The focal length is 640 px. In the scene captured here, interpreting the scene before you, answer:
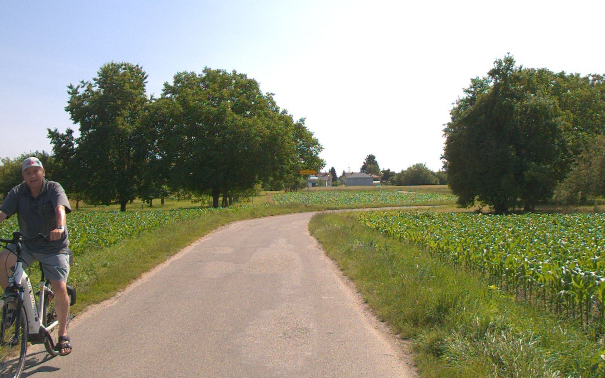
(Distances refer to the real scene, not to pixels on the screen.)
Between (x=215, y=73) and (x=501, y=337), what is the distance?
56908mm

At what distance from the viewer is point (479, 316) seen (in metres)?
5.90

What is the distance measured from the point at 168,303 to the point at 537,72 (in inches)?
1717

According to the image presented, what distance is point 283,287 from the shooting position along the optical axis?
9.89 m

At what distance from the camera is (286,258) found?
13.9m

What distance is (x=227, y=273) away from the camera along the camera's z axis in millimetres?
11464

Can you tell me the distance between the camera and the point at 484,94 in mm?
44720

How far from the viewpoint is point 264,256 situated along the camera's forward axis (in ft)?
47.0

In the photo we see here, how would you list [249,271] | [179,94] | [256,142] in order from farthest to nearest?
[179,94]
[256,142]
[249,271]

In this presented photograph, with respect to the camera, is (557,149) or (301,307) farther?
(557,149)

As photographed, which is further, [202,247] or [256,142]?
[256,142]

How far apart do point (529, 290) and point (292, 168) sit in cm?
4557

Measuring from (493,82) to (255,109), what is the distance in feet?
73.3

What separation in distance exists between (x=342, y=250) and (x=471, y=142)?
3054cm

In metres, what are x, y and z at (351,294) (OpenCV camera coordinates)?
(0.70, 1.46, 9.25)

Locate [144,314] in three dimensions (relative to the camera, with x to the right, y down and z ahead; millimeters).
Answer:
(-2001, 1516, 8033)

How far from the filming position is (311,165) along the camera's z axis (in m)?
62.1

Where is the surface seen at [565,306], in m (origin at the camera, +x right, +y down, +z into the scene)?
(3.50, 1.49, 8.62)

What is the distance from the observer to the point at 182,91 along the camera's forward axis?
5963 centimetres

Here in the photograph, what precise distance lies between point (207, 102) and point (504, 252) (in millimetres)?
45643

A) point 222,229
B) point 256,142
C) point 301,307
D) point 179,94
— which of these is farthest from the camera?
point 179,94

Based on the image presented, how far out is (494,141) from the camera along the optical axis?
136ft

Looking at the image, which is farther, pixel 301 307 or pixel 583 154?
pixel 583 154
